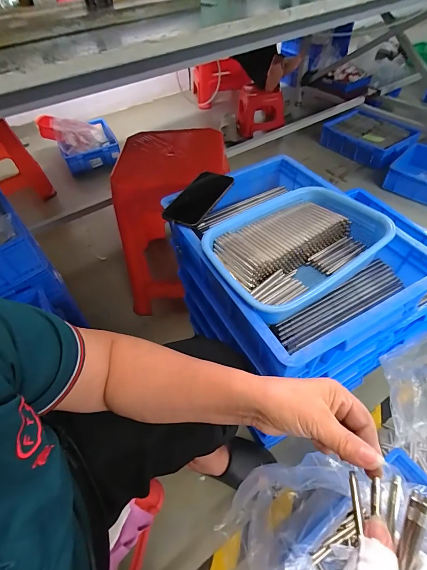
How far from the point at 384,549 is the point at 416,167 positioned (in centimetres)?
170.6

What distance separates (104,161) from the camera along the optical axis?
1546 millimetres

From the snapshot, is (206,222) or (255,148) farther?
(255,148)

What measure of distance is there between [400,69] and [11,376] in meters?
2.729

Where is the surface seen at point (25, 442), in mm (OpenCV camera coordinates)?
(-142, 119, 224)

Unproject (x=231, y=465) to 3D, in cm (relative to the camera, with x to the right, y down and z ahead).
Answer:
(3.9, 39.8, 65.4)

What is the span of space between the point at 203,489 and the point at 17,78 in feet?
2.790

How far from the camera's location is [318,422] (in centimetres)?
26.5

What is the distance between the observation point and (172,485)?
71.2 cm

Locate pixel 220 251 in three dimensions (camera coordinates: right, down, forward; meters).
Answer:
(0.012, -0.057, 0.496)

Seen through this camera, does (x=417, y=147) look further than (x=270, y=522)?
Yes

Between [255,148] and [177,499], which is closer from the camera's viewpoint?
[177,499]

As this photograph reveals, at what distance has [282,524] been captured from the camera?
0.637 metres

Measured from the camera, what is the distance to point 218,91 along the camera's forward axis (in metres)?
1.977

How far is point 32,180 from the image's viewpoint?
4.394ft

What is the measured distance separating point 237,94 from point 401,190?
4.263 ft

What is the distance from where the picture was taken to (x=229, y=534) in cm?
63.6

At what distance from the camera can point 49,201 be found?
1.400m

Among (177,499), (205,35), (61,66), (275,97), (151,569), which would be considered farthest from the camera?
(275,97)

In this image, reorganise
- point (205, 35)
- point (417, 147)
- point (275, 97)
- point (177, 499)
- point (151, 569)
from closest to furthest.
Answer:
point (205, 35), point (151, 569), point (177, 499), point (417, 147), point (275, 97)

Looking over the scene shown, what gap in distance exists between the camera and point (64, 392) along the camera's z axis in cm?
29.1

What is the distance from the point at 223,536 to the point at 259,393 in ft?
1.820

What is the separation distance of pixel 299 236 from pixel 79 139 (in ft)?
4.662
